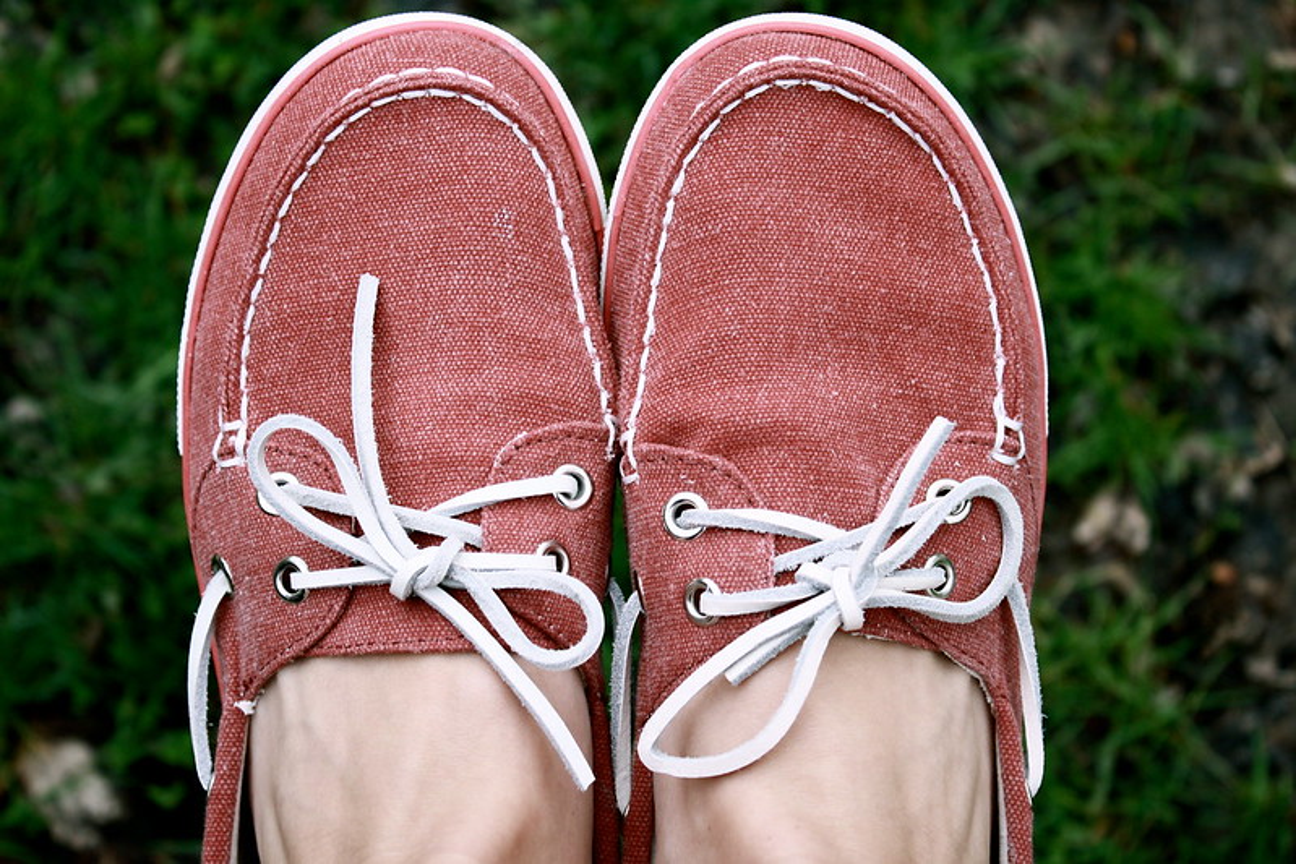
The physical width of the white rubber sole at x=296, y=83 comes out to 9.6 cm.
